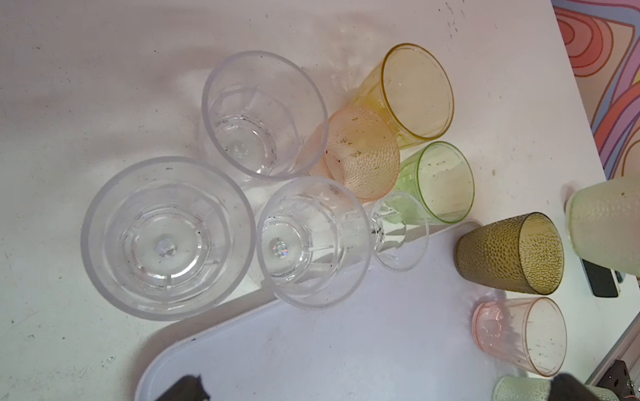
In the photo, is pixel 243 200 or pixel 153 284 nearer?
pixel 243 200

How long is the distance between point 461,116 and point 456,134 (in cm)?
2.9

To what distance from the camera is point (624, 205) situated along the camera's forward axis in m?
0.205

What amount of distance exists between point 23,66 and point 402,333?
14.30 inches

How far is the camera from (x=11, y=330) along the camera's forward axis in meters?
0.251

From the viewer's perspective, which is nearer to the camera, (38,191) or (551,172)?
(38,191)

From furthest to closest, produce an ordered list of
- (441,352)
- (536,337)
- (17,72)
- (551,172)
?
(551,172) → (441,352) → (536,337) → (17,72)

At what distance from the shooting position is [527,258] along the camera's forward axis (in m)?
0.317

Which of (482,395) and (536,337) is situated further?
(482,395)

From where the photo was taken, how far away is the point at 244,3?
349 mm

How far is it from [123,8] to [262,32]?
0.360ft

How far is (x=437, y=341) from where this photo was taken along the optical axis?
37.7 cm

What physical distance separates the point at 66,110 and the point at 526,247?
388mm

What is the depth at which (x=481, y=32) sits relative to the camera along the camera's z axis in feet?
1.640

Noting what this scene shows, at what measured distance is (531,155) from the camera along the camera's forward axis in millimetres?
507

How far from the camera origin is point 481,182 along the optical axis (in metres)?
0.450

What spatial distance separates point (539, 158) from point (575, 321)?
0.778ft

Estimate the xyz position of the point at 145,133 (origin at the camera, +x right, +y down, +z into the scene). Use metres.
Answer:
(-0.130, -0.048, 0.298)

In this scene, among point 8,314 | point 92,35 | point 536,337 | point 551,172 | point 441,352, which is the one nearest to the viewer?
point 8,314

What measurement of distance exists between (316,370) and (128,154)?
0.726 feet

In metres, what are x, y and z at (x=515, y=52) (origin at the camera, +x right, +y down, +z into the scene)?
(0.316, -0.223, 0.530)

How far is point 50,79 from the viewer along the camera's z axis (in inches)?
11.01

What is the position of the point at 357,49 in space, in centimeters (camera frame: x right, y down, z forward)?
(4.5, -15.8, 39.7)
